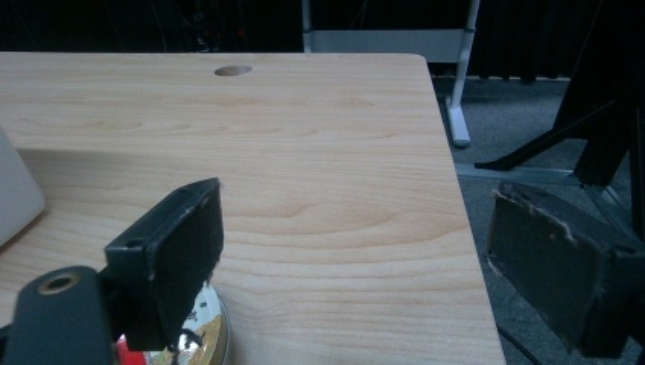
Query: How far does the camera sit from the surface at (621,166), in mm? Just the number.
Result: 1218
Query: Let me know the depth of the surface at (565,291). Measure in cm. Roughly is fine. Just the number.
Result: 7
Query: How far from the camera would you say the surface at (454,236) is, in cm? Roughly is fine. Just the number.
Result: 18
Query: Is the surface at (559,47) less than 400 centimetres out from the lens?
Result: yes
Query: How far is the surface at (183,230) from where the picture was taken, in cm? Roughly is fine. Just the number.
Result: 7
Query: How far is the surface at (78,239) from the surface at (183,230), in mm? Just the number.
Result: 161
